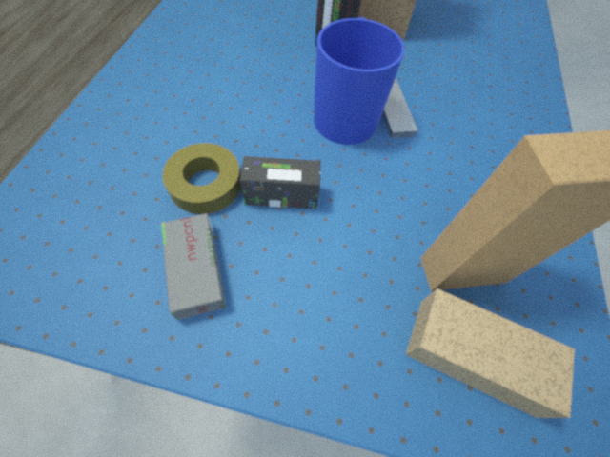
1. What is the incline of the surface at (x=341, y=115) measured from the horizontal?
Approximately 87°
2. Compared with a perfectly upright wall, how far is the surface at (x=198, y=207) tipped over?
Approximately 1°
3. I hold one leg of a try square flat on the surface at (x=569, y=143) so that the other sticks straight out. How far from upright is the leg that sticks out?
Approximately 0°
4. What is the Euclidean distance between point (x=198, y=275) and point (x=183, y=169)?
Approximately 10 cm
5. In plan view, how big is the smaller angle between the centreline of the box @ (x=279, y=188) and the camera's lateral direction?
Approximately 2°
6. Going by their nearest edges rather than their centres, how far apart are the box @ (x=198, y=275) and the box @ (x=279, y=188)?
Approximately 3 cm
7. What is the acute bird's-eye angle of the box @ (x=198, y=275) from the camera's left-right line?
Approximately 74°
